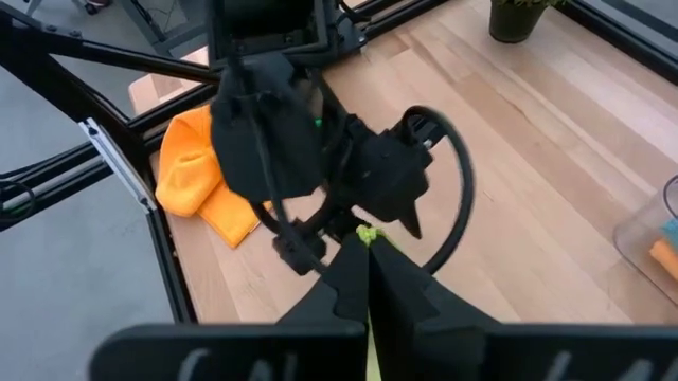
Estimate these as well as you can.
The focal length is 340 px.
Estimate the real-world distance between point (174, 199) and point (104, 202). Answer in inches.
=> Best guess: 53.9 in.
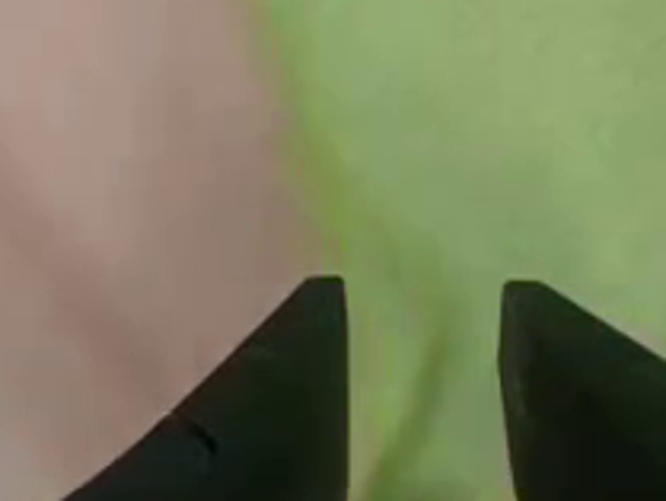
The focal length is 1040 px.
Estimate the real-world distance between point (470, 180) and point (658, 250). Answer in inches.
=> Best guess: 1.2 in.
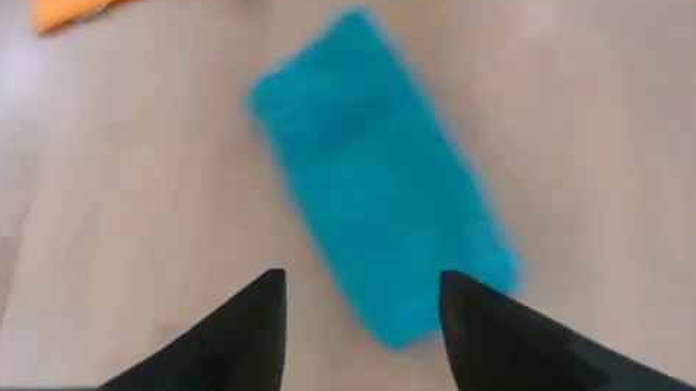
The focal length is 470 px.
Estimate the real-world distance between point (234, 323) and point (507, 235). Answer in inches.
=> Best guess: 7.2 in.
